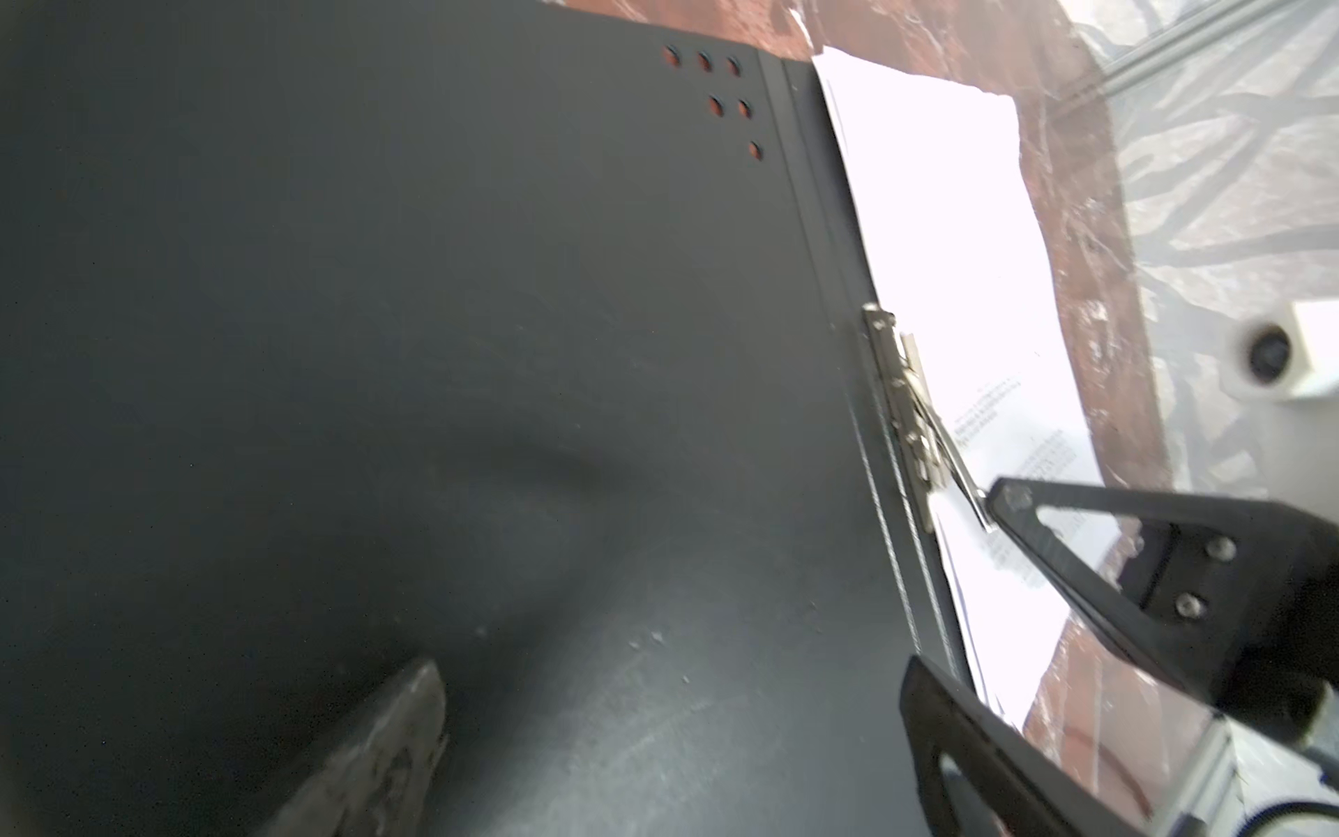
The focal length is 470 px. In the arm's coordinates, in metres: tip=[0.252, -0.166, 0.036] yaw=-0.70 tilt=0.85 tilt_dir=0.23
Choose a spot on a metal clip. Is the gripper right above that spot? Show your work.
Metal clip: pixel (932, 455)
Spot straight below the gripper: (596, 652)
Error right in the picture ≈ 0.165 m
Error up in the picture ≈ 0.055 m
Picture right, in the arm's axes = (cos(yaw), sin(yaw)) = (cos(-0.70), sin(-0.70)) = (0.765, -0.644)
Picture up, in the arm's axes = (-sin(yaw), cos(yaw)) = (0.644, 0.765)
Move = error right × picture right + error up × picture up = 0.165 × (0.765, -0.644) + 0.055 × (0.644, 0.765) = (0.162, -0.064) m
Target = tip + move = (0.252, -0.166) + (0.162, -0.064) = (0.414, -0.230) m
Length of the move = √(0.162² + (-0.064)²) = 0.174 m
Lined up (within 0.02 m)? 0.174 ≥ 0.02, so no
